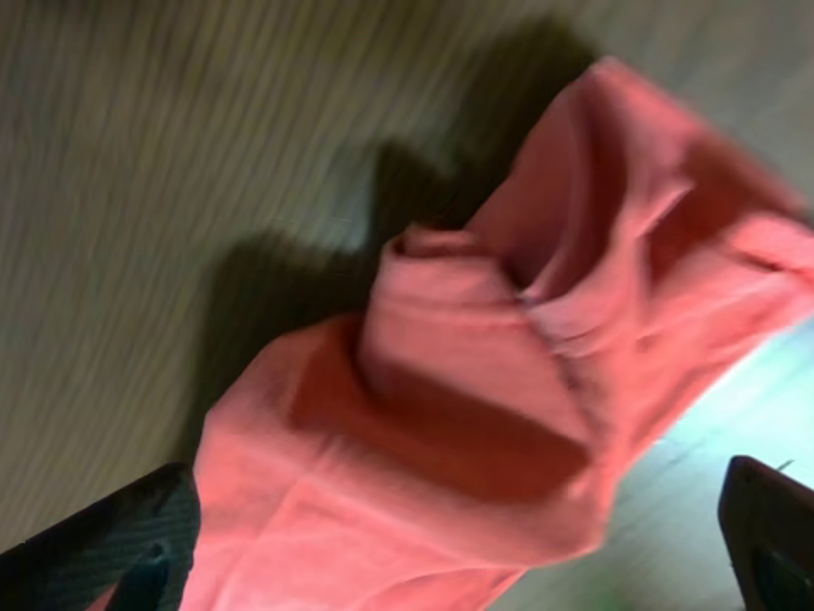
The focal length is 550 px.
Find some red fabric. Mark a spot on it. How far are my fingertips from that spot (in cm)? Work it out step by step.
Where the fingertips would meet: at (453, 505), depth ≈ 9.5 cm
Red fabric: at (431, 430), depth ≈ 15.5 cm
Forward = object depth − fingertip depth = 15.5 − 9.5 = 6.0 cm
Right of the fingertips ≈ -0.6 cm
Down from the fingertips ≈ 0.1 cm
Distance = √(forward² + right² + down²) = √(6.0² + (-0.6)² + 0.1²) = 6.0 cm
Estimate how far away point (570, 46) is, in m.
0.146
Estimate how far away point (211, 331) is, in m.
0.181
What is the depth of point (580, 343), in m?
0.141
